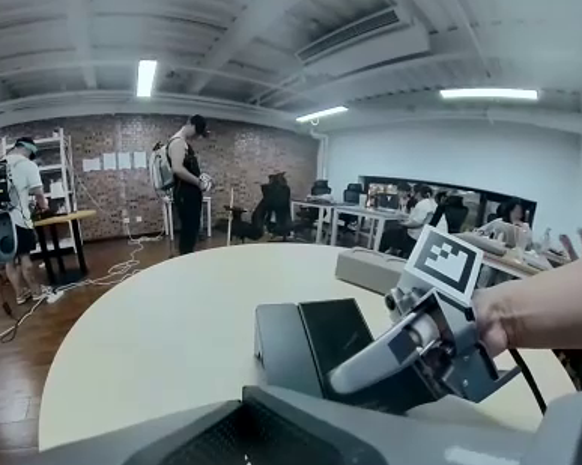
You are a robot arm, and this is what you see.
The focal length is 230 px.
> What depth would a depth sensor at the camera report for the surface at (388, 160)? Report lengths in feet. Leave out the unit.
15.8
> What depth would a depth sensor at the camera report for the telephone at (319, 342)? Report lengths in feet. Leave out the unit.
0.7
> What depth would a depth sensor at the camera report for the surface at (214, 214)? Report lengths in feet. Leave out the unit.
15.3
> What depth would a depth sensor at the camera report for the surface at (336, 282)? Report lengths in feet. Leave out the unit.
1.9
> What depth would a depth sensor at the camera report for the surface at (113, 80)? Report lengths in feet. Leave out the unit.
9.3
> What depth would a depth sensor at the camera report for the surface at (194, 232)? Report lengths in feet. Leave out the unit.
7.5
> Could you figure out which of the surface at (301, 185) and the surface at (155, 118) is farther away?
surface at (301, 185)
